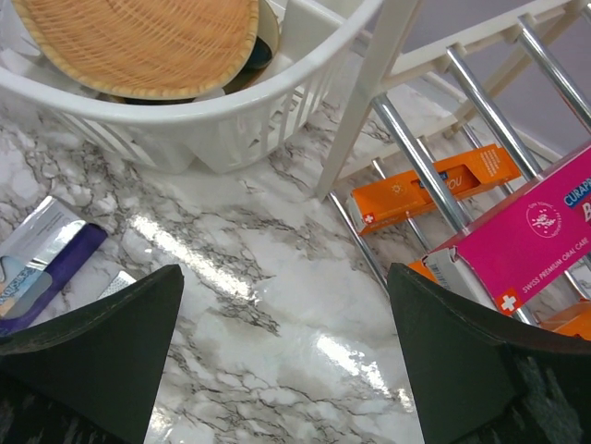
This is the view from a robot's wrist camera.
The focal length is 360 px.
the spot at pixel (125, 199) camera distance	37.5cm
the spot at pixel (90, 207) camera depth	36.9cm
nearer of the spot at pixel (62, 25) and the spot at pixel (39, 425)	the spot at pixel (39, 425)
estimated depth of the spot at pixel (200, 298)	35.6cm
the spot at pixel (81, 357) vs the spot at pixel (319, 160) farther	the spot at pixel (319, 160)
spatial distance the spot at pixel (200, 298) to the spot at pixel (39, 425)	29.1cm
